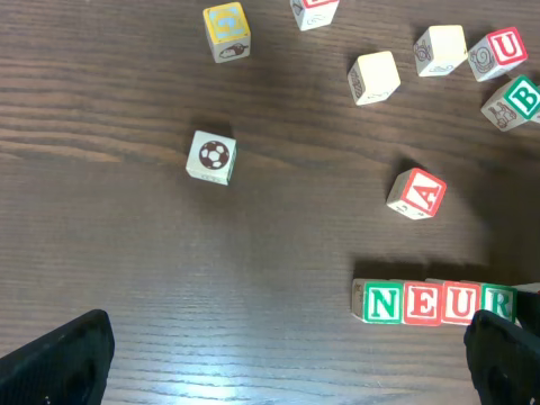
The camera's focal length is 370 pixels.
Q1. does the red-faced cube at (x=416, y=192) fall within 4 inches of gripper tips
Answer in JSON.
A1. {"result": false}

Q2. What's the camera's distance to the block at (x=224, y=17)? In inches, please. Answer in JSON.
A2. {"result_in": 10.9}

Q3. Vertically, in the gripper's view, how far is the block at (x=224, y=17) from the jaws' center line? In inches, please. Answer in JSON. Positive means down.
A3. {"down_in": -3.0}

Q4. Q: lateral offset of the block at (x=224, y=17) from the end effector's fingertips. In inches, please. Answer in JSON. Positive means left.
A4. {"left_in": 1.8}

